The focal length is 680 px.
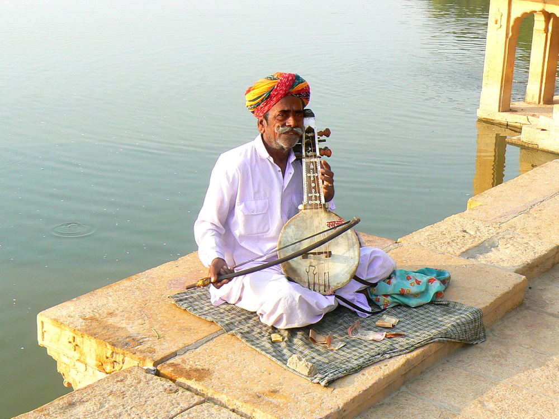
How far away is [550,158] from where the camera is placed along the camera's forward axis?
8336 millimetres

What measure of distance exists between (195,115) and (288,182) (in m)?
6.67

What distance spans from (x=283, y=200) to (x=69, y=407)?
127cm

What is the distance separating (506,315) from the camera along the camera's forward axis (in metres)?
3.37

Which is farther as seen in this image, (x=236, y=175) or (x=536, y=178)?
(x=536, y=178)

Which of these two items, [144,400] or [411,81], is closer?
[144,400]

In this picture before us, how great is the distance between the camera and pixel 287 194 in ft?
10.2

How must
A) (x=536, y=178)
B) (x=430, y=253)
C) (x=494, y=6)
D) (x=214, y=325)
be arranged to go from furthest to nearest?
(x=494, y=6) → (x=536, y=178) → (x=430, y=253) → (x=214, y=325)

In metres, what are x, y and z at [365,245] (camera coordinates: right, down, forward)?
(0.50, 0.21, 3.97)

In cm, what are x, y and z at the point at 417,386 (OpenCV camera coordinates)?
(56, 72, 276)

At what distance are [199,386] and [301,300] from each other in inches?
22.2

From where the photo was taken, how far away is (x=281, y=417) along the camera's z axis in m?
2.35

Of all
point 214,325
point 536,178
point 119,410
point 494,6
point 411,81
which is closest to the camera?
point 119,410

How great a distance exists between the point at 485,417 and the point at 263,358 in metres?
0.87

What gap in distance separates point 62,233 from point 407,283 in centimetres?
374

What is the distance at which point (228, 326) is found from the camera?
2.92m

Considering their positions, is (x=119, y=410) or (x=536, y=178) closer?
(x=119, y=410)

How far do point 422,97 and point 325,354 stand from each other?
9029 mm

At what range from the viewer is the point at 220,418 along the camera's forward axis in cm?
238

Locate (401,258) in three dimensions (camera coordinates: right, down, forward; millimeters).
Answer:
(669, 269, 3723)

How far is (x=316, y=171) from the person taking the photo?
2994mm

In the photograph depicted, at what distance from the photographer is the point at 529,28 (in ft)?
62.6

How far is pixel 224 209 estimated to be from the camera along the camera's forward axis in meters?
3.04
